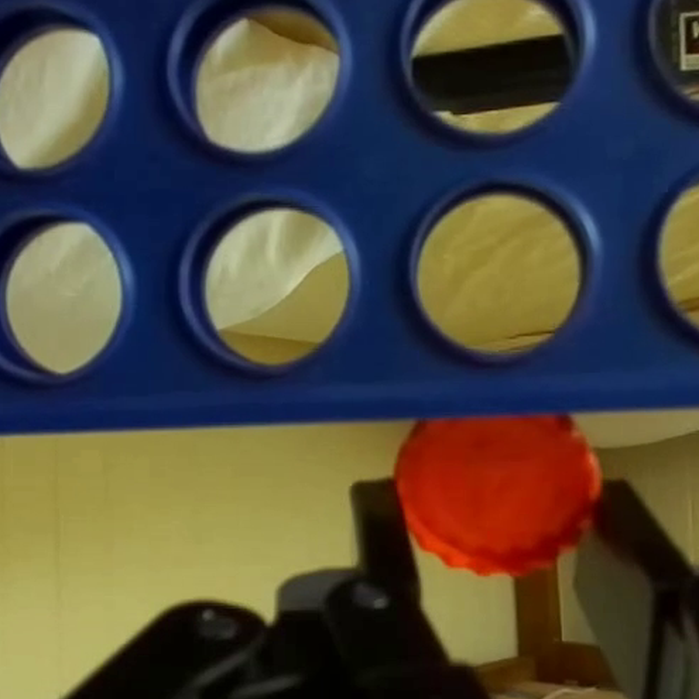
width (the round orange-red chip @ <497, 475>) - 3.0 cm
